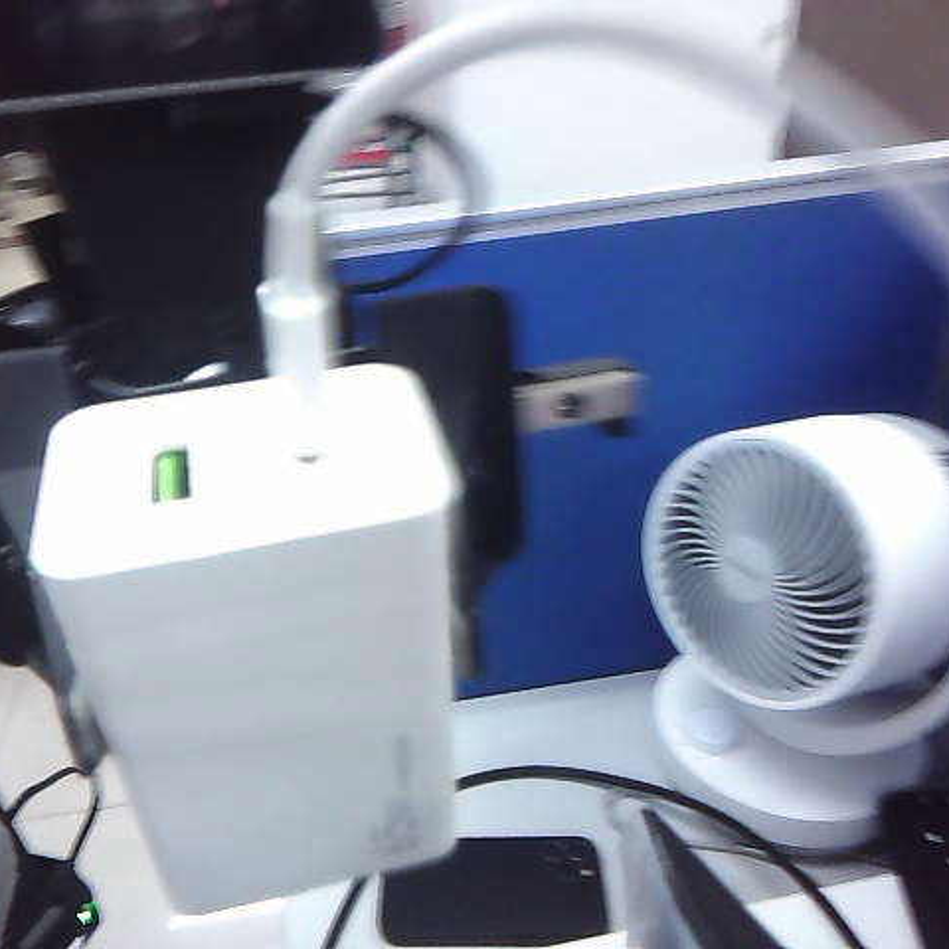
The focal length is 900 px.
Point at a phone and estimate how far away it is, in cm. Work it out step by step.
Location: (503, 890)
Edge pixels: (382, 891), (603, 891)
Apparent span = 603 - 382 = 221 px
True span ≈ 16.4 cm
Depth = focal length · true span / apparent span = 900 · 16.4 / 221 = 66.8 cm
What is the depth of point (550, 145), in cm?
162.5
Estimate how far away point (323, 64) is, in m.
0.162
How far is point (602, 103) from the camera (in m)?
1.597
